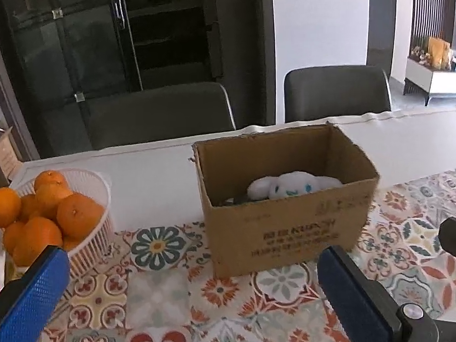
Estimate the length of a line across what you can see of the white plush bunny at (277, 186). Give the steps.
Real size ≈ 13.5 cm
Edges: (246, 192), (331, 177)
Size in pixels = sqrt((331 - 246)^2 + (192 - 177)^2) = 86 px
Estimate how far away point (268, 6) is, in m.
1.311
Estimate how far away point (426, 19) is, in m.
1.990
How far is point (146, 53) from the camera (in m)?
3.224
